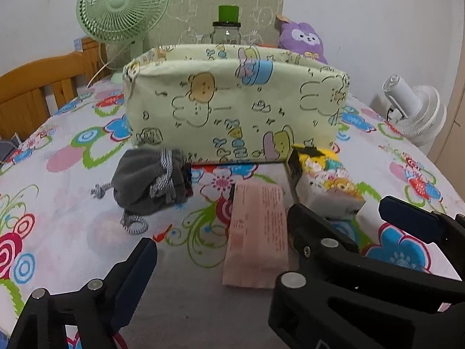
**Question:** Is the width of the pink tissue pack located at 258,236 above 0.63 inches?
**Answer:** Yep

**Question:** Can you tell how far the yellow cartoon tissue pack located at 329,187 is from the camera (inches)? A rough figure will do.
**Answer:** 6 inches

**Question:** Nearer to camera: the pale green cartoon-print fabric bin, or the pink tissue pack located at 258,236?
**Answer:** The pink tissue pack

**Question:** Guess how far the grey drawstring pouch is from the lens. In inches, please. A rough figure will do.
**Answer:** 6 inches

**Question:** What's the spatial distance between the pale green cartoon-print fabric bin located at 235,109 and the yellow cartoon tissue pack located at 329,187 (inches)? A rough figure will do.
**Answer:** 4 inches

